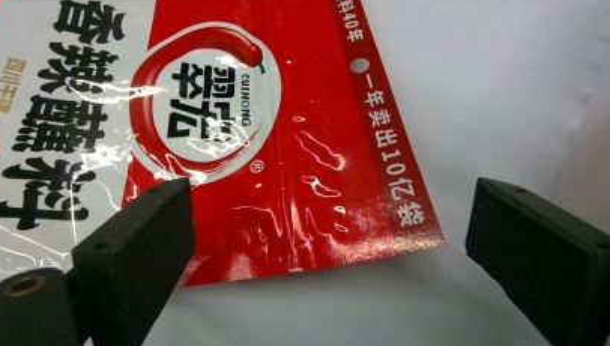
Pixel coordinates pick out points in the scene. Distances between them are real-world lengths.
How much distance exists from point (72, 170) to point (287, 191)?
3.05 inches

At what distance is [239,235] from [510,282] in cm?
7.6

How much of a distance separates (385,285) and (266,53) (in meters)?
0.108

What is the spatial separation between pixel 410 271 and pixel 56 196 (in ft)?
0.403

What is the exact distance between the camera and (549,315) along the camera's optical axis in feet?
0.226

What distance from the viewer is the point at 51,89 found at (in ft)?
0.416

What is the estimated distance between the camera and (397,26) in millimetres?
166

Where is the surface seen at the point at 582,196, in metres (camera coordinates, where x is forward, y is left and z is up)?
(0.113, -0.096, -0.008)

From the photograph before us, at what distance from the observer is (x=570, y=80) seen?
15.5 cm

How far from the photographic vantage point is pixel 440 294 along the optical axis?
0.107 meters

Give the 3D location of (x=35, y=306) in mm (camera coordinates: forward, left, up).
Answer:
(51, 43, -21)

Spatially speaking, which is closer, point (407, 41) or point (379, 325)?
point (379, 325)

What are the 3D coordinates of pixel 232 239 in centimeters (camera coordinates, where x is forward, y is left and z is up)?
(10.5, 2.4, -2.2)

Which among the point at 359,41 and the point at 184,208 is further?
the point at 359,41

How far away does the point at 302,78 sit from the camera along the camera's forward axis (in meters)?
0.136

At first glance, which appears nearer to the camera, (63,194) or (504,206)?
(504,206)

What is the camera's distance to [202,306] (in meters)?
0.101

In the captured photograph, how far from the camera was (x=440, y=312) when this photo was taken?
104 millimetres

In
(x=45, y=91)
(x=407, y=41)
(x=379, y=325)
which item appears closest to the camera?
(x=379, y=325)

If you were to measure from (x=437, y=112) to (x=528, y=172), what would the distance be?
0.043 m

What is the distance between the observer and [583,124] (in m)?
0.143

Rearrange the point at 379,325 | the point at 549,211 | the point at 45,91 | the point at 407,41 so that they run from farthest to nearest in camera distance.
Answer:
the point at 407,41 > the point at 45,91 > the point at 379,325 > the point at 549,211

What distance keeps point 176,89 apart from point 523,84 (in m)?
0.158
